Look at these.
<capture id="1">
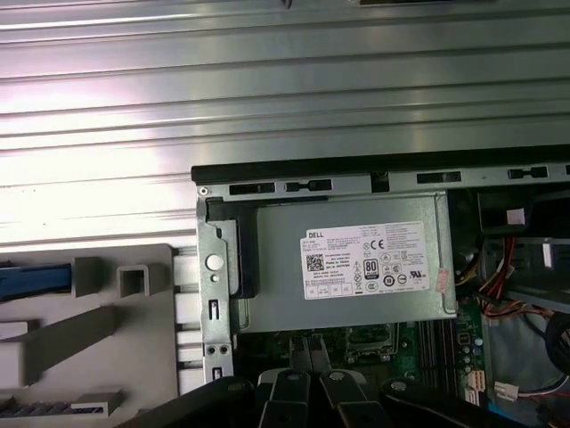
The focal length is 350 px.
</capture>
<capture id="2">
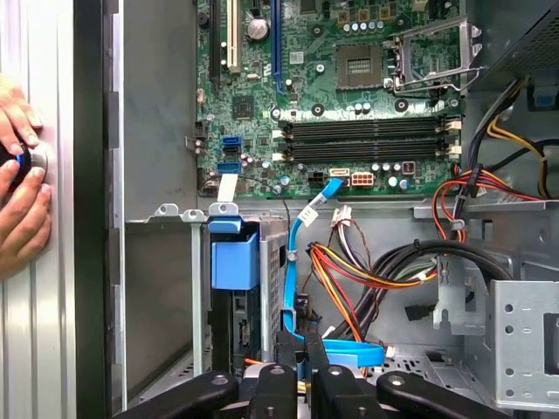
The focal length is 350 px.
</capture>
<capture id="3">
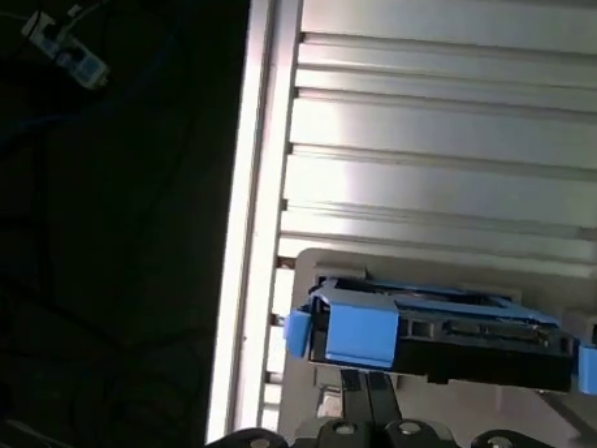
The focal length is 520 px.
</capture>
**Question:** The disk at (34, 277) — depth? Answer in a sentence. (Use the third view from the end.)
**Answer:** Along the camera's viewing axis, the disk at (34, 277) is 11.2 in out.

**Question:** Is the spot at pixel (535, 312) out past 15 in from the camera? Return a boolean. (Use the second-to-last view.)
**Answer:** False

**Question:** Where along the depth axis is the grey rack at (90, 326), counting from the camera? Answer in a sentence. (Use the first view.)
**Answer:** Seen from the camera, the grey rack at (90, 326) lies at a depth of 12.6 in.

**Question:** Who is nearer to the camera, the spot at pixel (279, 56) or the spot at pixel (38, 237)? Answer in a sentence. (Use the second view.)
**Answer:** Between the spot at pixel (38, 237) and the spot at pixel (279, 56), the nearer to the camera turns out to be the spot at pixel (279, 56).

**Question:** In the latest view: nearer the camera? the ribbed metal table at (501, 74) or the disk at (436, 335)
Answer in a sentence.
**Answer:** Between the ribbed metal table at (501, 74) and the disk at (436, 335), the one that comes first in depth is the disk.

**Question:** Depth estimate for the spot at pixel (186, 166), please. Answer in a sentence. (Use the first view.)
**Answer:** As far as I can tell, the spot at pixel (186, 166) is 14.9 in from the camera.

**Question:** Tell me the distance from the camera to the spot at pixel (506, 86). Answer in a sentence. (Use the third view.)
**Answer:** The depth of the spot at pixel (506, 86) is 13.4 in.

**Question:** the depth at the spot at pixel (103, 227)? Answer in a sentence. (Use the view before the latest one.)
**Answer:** Along the camera's viewing axis, the spot at pixel (103, 227) is 7.4 in out.

